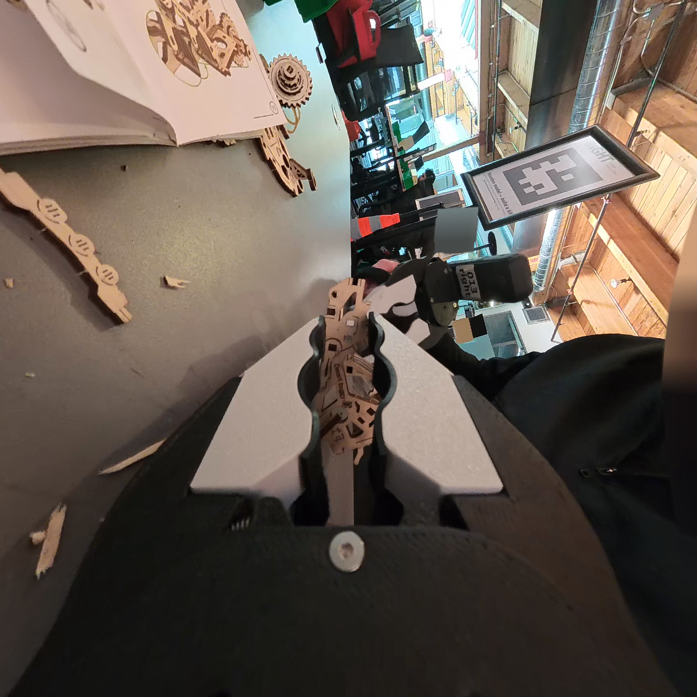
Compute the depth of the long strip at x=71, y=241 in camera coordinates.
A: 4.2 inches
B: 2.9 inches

B

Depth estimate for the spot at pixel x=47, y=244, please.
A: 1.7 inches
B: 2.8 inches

B

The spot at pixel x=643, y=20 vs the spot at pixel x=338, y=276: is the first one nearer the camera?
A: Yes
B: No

B

